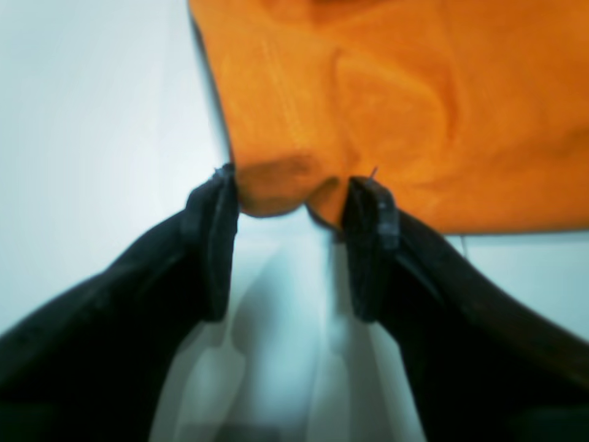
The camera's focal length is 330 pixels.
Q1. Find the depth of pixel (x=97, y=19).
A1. approx. 114 millimetres

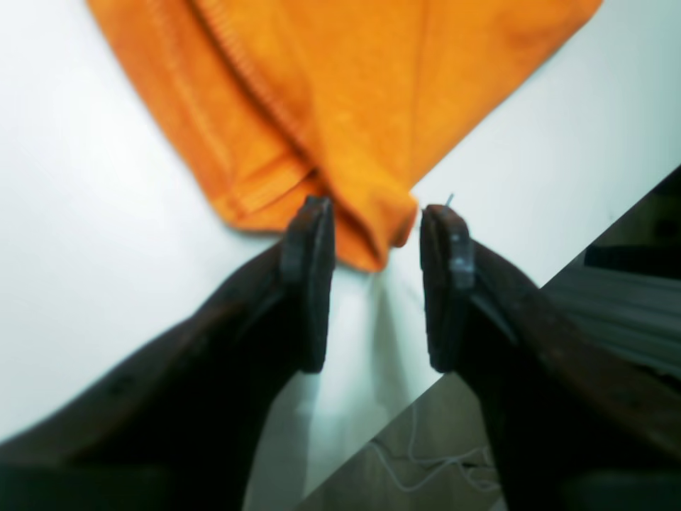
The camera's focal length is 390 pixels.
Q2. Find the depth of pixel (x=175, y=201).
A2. approx. 145 millimetres

